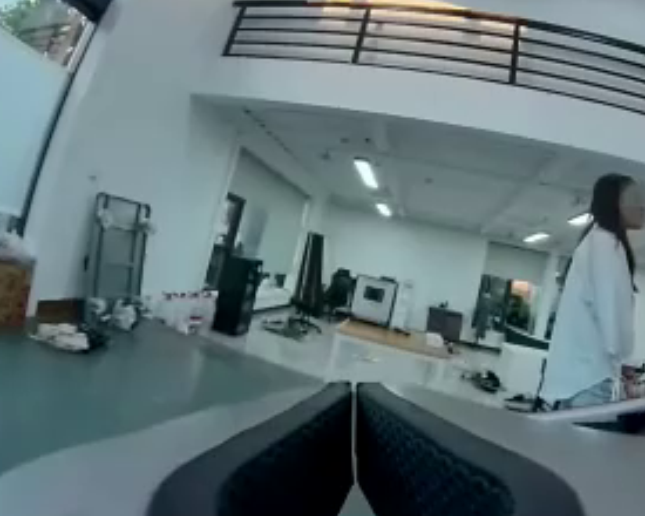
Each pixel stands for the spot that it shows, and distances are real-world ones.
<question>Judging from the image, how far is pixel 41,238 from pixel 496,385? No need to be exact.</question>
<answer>538 cm.</answer>
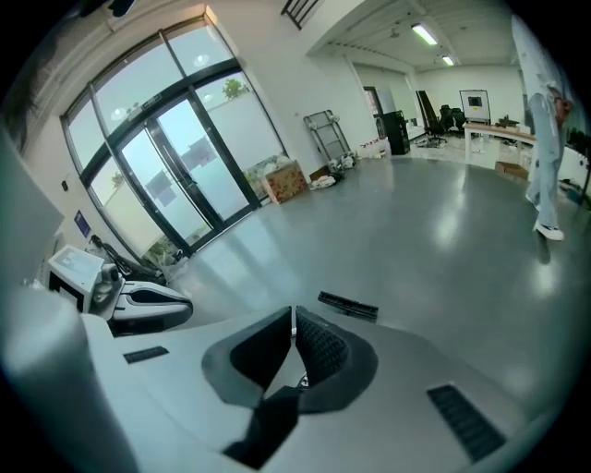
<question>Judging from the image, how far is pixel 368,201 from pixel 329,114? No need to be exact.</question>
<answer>213 cm.</answer>
